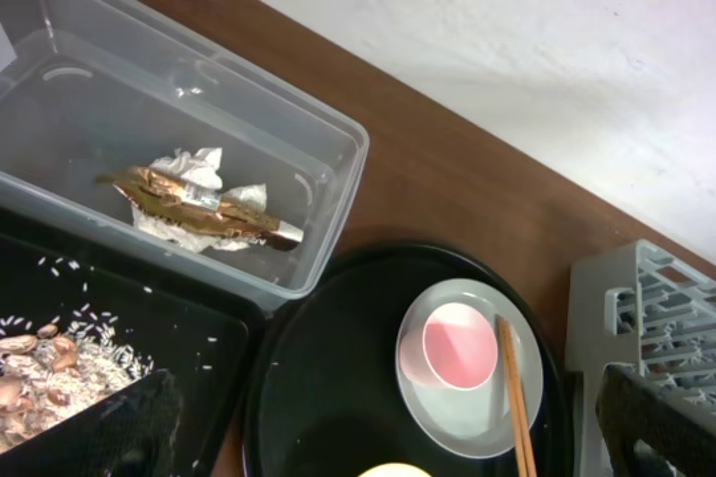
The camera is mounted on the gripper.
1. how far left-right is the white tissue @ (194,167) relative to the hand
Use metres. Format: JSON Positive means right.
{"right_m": -0.178}
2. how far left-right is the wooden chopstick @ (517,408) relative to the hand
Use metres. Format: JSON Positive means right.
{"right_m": 0.134}
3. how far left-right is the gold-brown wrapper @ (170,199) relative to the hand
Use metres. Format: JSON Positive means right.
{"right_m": -0.191}
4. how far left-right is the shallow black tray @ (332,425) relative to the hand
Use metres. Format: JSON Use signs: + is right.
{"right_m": -0.059}
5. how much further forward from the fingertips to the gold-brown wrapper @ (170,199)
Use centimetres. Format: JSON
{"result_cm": 27.1}
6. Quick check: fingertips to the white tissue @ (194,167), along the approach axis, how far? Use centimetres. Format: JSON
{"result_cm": 30.0}
